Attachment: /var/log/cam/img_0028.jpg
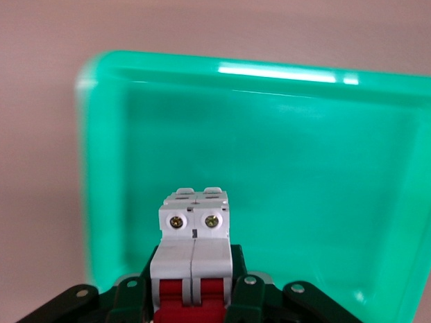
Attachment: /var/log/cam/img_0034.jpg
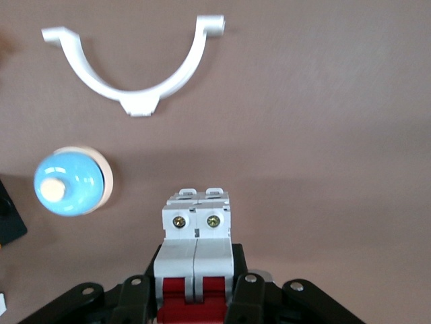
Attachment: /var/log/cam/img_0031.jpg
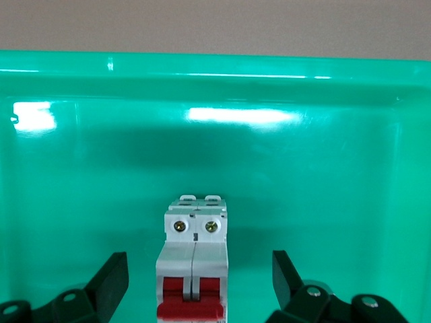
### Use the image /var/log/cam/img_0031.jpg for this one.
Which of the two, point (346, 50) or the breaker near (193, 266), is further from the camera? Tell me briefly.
Point (346, 50).

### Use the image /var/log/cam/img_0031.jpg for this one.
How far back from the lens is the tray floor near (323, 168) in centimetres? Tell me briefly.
Estimated at 19 centimeters.

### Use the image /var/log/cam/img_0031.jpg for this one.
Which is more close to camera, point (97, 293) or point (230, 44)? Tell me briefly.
That's point (97, 293).

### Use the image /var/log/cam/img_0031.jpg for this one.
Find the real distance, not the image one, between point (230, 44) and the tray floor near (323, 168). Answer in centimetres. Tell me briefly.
Around 11 centimeters.

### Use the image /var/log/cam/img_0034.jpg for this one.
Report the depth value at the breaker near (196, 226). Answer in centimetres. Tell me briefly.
Roughly 13 centimeters.

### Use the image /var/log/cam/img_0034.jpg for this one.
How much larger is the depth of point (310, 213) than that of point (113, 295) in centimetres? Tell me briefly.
Something like 13 centimeters.

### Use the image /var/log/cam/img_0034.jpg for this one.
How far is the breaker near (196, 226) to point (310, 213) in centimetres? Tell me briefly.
Estimated: 15 centimeters.

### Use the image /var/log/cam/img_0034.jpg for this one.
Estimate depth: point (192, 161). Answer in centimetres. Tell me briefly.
Looks like 24 centimeters.

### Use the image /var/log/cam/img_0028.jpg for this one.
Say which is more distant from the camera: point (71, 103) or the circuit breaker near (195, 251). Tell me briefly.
The farther one is point (71, 103).

